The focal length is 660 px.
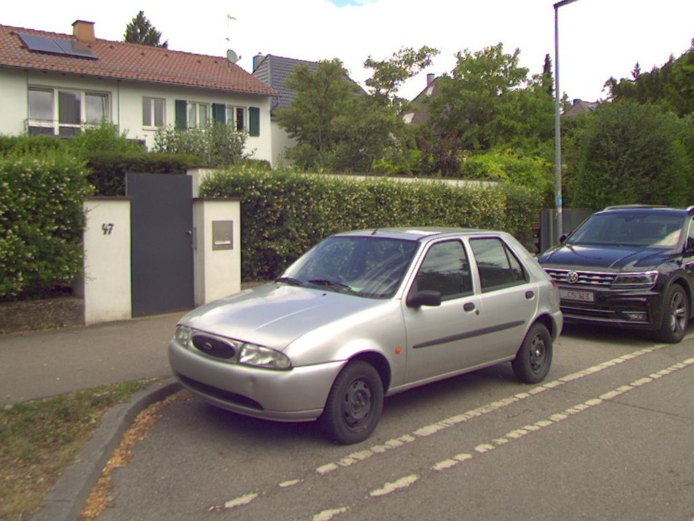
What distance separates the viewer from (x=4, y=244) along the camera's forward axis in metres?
6.63

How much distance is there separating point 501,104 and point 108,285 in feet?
119

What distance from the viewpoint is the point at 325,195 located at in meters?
10.1

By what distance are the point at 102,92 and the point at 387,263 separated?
19.9m

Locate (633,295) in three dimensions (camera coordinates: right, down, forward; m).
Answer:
(3.31, 0.37, 8.18)

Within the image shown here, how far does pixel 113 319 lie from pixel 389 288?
13.5 ft

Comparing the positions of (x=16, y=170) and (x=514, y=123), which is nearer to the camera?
(x=16, y=170)

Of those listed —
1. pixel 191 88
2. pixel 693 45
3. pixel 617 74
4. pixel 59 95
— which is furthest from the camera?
pixel 617 74

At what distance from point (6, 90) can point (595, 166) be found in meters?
18.4

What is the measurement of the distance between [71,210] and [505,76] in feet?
126

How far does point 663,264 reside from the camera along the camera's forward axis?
9.01 m

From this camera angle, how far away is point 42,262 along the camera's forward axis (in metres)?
6.98

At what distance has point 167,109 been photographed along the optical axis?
2445cm

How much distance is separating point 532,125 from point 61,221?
131 feet

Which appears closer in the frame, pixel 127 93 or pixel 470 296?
pixel 470 296

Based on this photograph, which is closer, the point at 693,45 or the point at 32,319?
the point at 32,319

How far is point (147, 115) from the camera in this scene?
24.2 meters

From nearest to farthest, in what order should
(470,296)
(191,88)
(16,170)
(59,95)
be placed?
1. (470,296)
2. (16,170)
3. (59,95)
4. (191,88)

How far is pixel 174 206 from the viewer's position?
27.8 ft

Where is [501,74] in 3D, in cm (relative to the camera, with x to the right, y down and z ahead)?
(958, -1130, 4219)

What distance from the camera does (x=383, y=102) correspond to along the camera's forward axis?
1426 centimetres

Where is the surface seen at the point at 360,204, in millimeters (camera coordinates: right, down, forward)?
(194, -877, 10698)

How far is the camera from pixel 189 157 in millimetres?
10126
